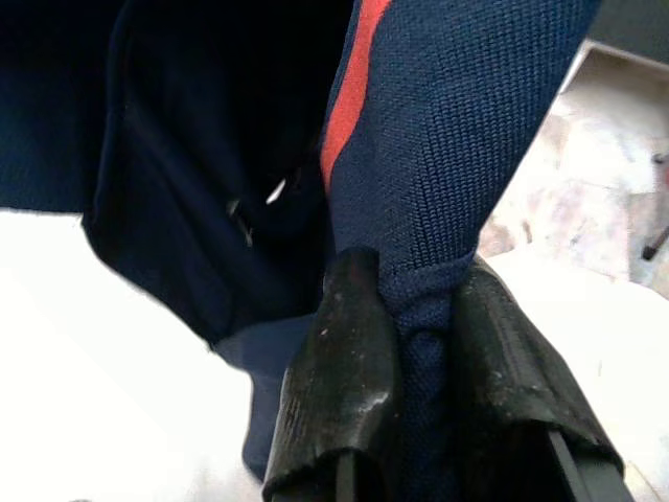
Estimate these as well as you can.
> depth check: point (132,445) vs point (655,204), which is farther
A. point (132,445)
B. point (655,204)
B
> What distance separates point (136,351) from the camera?
A. 50.4 centimetres
B. 31.8 centimetres
C. 79.9 centimetres
D. 126.6 centimetres
C
> Checking: how far is point (614,420) from my camera right now?
A. 80.5 centimetres
B. 38.0 centimetres
A
